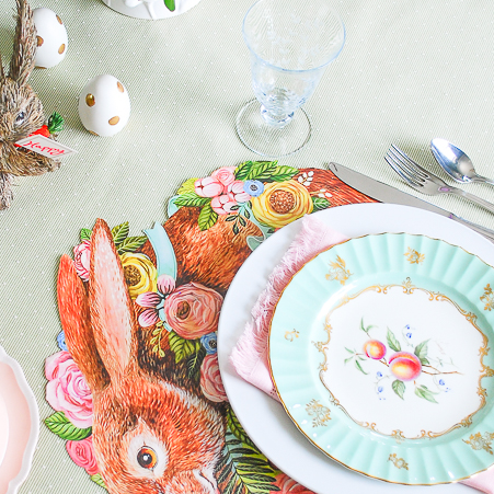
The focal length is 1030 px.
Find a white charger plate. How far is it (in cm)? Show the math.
Pixel: (276, 417)
Opposite edges: (316, 490), (381, 204)
Span in the image = √((381 − 316)² + (490 − 204)²) = 293 px
True span ≈ 21.8 cm
Distance = focal length × true span ÷ span in the image = 1030 × 21.8 ÷ 293 = 76.6 cm
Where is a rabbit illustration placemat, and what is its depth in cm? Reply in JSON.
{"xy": [176, 379], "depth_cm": 79.9}
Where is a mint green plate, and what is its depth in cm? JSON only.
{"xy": [408, 358], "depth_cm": 77.8}
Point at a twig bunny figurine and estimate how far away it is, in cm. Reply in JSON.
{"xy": [4, 113], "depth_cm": 79.9}
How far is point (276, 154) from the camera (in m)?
0.910
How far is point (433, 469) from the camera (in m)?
0.730
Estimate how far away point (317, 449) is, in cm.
74.8
